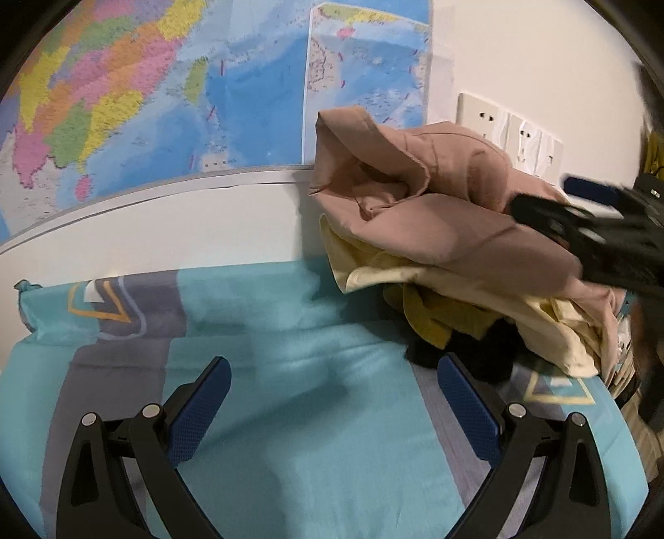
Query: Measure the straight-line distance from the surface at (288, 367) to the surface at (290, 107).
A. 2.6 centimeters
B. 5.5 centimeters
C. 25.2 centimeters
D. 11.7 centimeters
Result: C. 25.2 centimeters
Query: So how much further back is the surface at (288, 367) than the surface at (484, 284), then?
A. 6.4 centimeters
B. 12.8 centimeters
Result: A. 6.4 centimeters
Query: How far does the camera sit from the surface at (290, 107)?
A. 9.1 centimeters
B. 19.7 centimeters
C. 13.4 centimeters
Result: B. 19.7 centimeters
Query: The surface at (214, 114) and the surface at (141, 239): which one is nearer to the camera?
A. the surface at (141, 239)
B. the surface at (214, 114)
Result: B. the surface at (214, 114)
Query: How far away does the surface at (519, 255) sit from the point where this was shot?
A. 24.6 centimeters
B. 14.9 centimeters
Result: B. 14.9 centimeters
